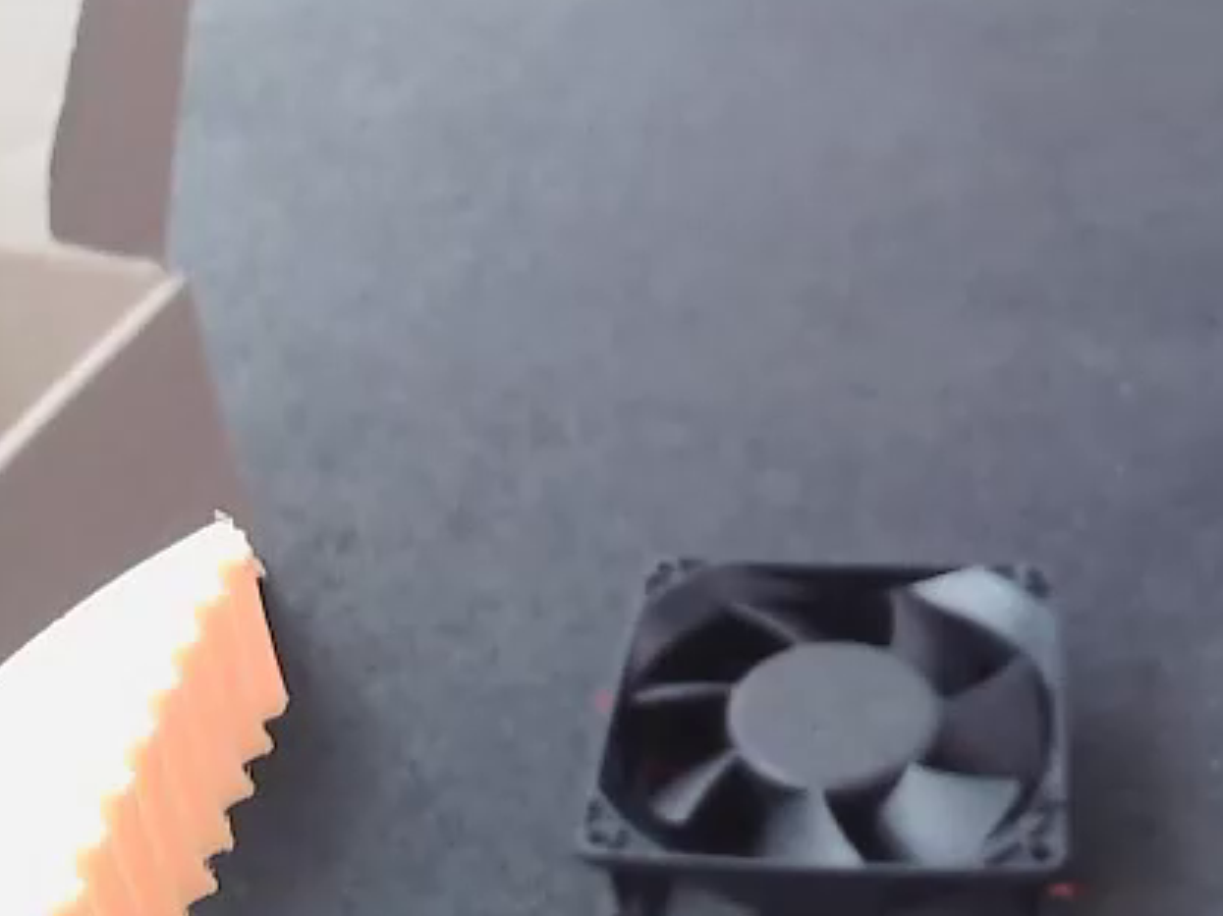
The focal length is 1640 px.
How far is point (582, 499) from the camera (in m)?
0.44
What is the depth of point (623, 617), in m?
0.40
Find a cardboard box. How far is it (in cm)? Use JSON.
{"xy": [54, 419], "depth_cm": 32.0}
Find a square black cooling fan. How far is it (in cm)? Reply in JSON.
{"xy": [835, 761], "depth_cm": 31.2}
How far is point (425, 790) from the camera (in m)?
0.35
